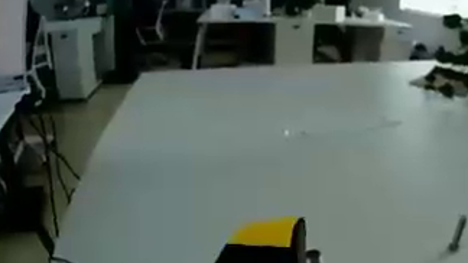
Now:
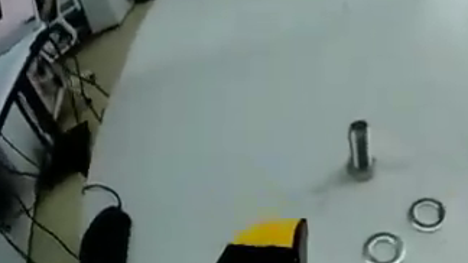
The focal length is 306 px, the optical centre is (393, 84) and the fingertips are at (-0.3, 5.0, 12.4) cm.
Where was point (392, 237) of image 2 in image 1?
out of view
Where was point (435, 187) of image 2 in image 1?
out of view
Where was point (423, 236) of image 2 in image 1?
out of view
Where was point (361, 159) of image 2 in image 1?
out of view
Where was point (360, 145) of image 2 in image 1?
out of view
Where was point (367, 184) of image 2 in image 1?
out of view
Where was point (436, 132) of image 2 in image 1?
[383, 259]
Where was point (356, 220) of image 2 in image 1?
out of view
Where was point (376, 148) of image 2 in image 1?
out of view
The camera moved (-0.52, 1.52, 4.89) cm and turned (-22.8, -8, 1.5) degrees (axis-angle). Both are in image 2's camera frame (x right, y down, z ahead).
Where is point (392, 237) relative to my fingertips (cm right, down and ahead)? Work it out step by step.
Same point in image 1: out of view, so can't triangulate
Depth by eye ≈ 24.5 cm
Right of the camera ≈ 0.0 cm
Down from the camera ≈ 13.4 cm
From the fingertips = (right, down, depth) − fingertips = (0.0, 13.4, 24.5) − (-0.3, 5.0, 12.4) = (0.3, 8.4, 12.1) cm
Between the fingers? no
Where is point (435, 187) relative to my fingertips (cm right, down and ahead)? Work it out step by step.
Same point in image 1: out of view, so can't triangulate
Depth by eye ≈ 28.7 cm
Right of the camera ≈ 4.2 cm
Down from the camera ≈ 10.1 cm
From the fingertips = (right, down, depth) − fingertips = (4.2, 10.1, 28.7) − (-0.3, 5.0, 12.4) = (4.5, 5.1, 16.3) cm
Between the fingers? no
